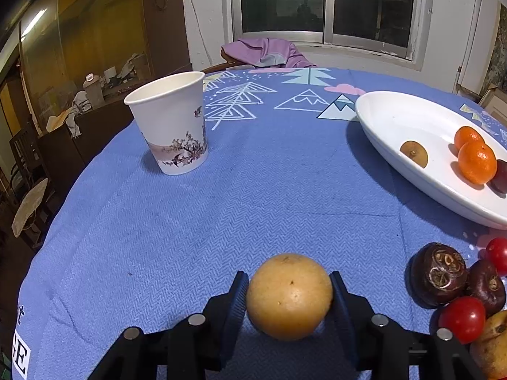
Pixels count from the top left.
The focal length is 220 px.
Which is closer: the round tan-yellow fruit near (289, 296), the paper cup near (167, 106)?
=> The round tan-yellow fruit.
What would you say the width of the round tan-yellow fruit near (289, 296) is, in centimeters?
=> 3.9 cm.
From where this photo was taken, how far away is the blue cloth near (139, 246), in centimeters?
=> 13.6 cm.
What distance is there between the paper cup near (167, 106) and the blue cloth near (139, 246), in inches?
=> 4.2 in.
